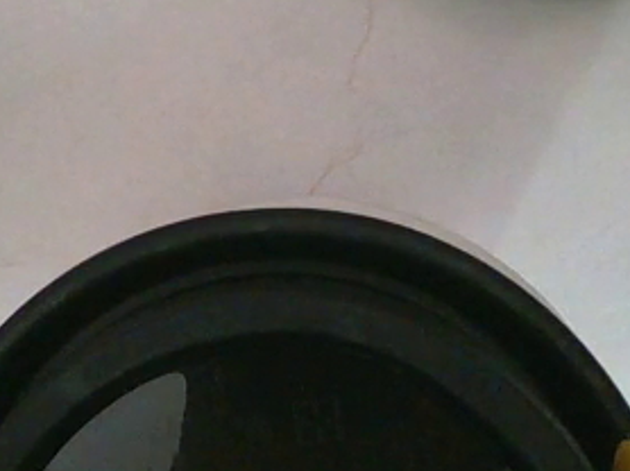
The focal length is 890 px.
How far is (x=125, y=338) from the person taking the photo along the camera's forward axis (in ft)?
0.29

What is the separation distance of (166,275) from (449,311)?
1.22 inches

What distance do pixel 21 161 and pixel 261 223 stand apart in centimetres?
14.7

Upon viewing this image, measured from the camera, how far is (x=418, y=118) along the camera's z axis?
0.759ft

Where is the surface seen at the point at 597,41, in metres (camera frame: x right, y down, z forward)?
(0.074, -0.051, 0.234)

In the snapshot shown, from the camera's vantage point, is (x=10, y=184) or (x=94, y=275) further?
(x=10, y=184)

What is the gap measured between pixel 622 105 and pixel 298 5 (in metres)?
0.09

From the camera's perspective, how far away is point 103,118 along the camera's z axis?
0.23 m

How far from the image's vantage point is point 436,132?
232 millimetres

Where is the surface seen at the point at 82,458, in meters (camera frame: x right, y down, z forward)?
(-0.022, 0.021, 0.086)

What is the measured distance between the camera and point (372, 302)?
0.295 ft

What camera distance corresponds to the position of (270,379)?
0.285ft

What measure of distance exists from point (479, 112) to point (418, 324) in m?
0.15

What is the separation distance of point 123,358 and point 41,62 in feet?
0.53

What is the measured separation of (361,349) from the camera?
87 millimetres

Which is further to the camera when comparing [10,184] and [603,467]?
[10,184]

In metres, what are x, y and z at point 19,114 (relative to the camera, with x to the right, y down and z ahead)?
(-0.077, -0.032, 0.227)

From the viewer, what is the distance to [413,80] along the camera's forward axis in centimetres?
23.1

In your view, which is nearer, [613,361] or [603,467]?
[603,467]

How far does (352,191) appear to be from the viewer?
0.23 meters

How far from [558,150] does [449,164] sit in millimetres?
29
